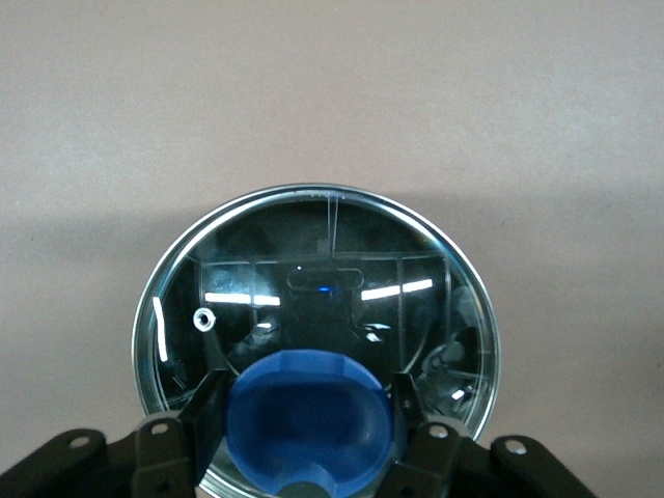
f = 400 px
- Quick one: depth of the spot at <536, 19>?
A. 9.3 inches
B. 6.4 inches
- A.
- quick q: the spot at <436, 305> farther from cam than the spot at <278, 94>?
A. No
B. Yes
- A.
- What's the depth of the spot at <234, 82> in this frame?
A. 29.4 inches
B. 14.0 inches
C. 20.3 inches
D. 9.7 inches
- D.
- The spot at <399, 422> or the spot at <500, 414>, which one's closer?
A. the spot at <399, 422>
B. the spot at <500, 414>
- A.
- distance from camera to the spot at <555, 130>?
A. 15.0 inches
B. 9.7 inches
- B.
